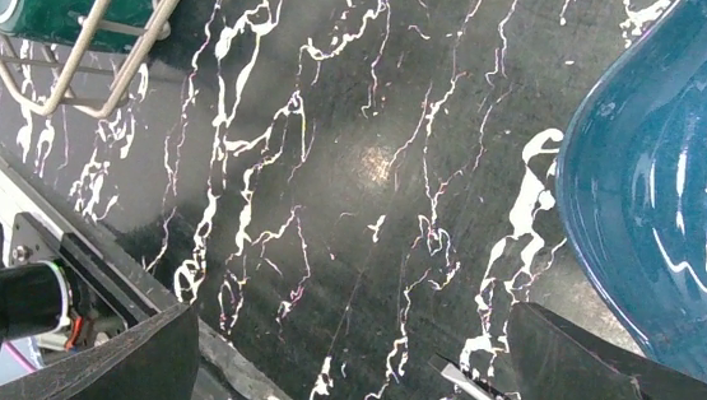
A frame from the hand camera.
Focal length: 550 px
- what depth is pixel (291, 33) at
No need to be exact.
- about 33cm
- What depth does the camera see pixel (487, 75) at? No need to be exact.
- about 26cm
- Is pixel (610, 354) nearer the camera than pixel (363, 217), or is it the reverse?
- pixel (610, 354)
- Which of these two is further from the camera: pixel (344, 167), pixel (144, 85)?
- pixel (144, 85)
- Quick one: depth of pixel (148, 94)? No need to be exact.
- about 41cm
